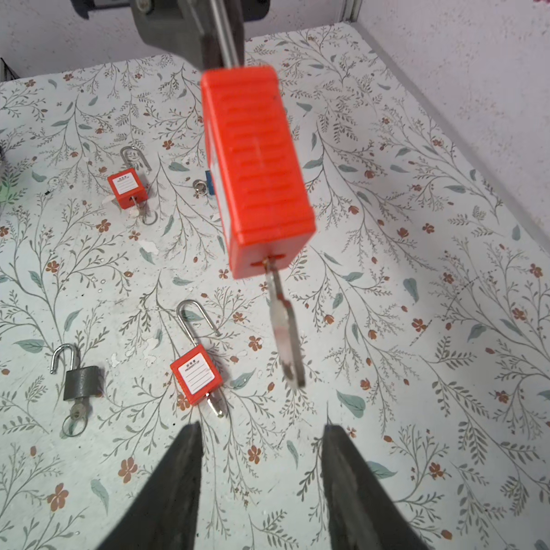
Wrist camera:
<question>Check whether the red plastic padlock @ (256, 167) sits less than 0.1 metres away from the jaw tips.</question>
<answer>yes</answer>
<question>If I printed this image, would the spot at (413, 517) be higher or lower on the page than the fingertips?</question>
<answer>lower</answer>
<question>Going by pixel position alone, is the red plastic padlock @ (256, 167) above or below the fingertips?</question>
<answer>above</answer>
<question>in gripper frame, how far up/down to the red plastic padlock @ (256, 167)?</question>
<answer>up: 0.074 metres</answer>
